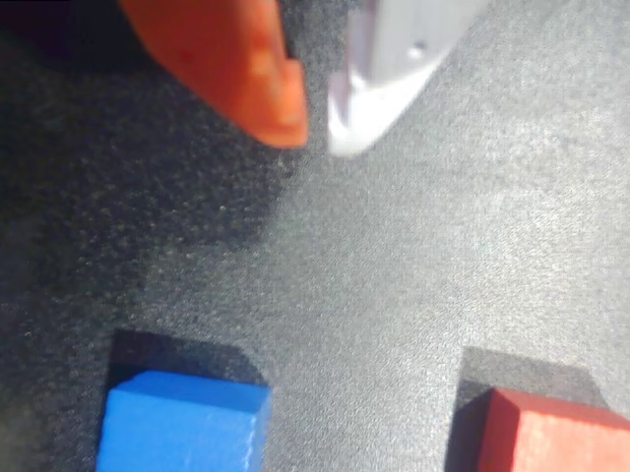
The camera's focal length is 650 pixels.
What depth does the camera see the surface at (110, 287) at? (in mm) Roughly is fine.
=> The camera is separated from the surface at (110, 287) by 155 mm.
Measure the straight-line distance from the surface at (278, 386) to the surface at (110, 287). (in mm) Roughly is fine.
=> Straight-line distance, the surface at (278, 386) to the surface at (110, 287): 47 mm.
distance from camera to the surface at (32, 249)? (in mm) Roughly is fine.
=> Seen from the camera, the surface at (32, 249) lies at a depth of 156 mm.
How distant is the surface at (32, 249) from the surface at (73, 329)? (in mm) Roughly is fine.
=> The distance from the surface at (73, 329) to the surface at (32, 249) is 23 mm.
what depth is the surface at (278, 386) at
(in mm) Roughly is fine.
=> From where the picture was taken, the surface at (278, 386) is about 153 mm away.
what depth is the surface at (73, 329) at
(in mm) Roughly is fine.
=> The photo places the surface at (73, 329) at a depth of 154 mm.
